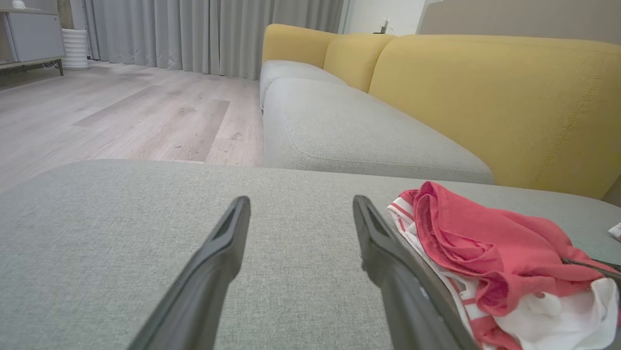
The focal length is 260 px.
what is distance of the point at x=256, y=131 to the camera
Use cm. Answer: about 161.3 centimetres
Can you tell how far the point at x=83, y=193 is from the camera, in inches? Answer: about 10.0 inches
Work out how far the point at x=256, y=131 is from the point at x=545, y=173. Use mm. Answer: about 1367 millimetres
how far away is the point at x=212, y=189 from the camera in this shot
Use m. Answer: about 0.295 metres
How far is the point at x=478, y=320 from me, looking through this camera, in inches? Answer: about 6.6 inches
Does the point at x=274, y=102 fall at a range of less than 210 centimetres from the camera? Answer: yes
